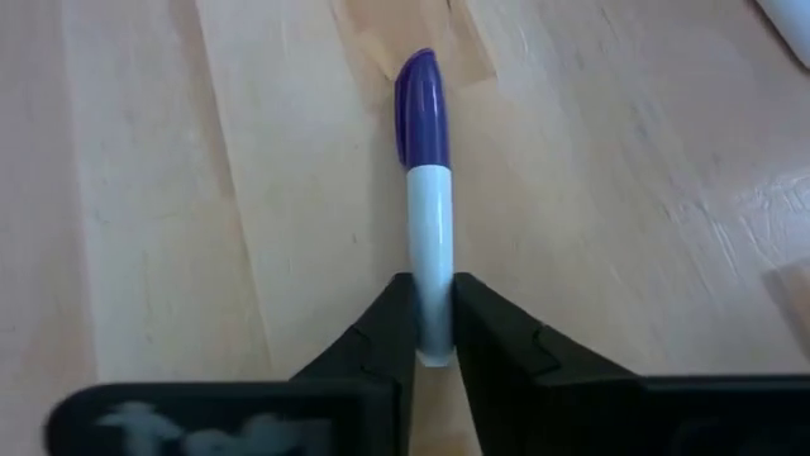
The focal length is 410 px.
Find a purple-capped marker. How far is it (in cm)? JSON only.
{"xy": [423, 143], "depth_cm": 10.3}
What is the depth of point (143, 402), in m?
0.04
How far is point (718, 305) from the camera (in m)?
0.10
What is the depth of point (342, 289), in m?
0.11
